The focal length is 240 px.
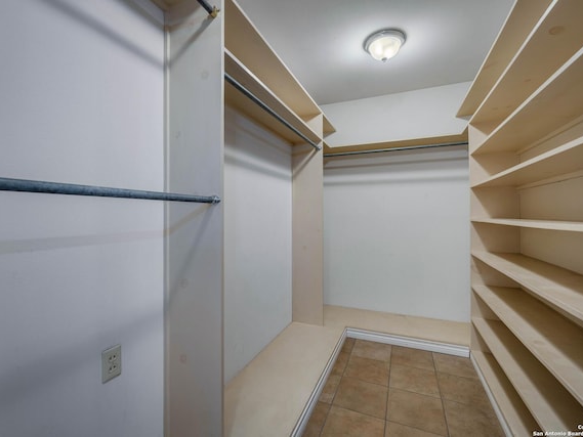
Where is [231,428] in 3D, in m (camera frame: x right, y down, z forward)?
(-0.31, 1.08, 1.25)

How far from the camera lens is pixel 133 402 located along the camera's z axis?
0.98 meters

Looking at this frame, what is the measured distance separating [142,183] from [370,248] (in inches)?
94.9

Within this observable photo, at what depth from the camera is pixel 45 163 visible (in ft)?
2.44

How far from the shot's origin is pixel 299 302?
8.00ft

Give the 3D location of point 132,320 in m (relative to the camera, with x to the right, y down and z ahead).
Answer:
(-0.64, 0.41, 0.98)

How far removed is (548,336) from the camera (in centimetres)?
113

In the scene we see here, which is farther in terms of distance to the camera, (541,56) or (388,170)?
(388,170)

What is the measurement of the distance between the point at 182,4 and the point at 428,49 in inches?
70.2

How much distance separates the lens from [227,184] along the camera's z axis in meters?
1.62

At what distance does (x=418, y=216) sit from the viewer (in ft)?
8.61

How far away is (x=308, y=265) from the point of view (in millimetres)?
2395

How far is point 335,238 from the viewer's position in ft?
9.72

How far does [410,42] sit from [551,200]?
4.70 feet

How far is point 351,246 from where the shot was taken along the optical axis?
289 centimetres

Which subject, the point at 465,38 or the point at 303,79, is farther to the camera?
the point at 303,79

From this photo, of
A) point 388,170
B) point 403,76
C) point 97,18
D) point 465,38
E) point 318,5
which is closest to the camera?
point 97,18

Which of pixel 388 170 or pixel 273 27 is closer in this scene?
pixel 273 27

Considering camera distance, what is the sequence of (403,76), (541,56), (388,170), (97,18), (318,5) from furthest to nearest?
(388,170)
(403,76)
(318,5)
(541,56)
(97,18)

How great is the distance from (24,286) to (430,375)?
7.72 ft

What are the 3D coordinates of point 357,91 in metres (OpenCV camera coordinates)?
(0.69, -1.34, 2.55)

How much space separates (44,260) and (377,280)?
8.99ft

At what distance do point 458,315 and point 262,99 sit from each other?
2.74m
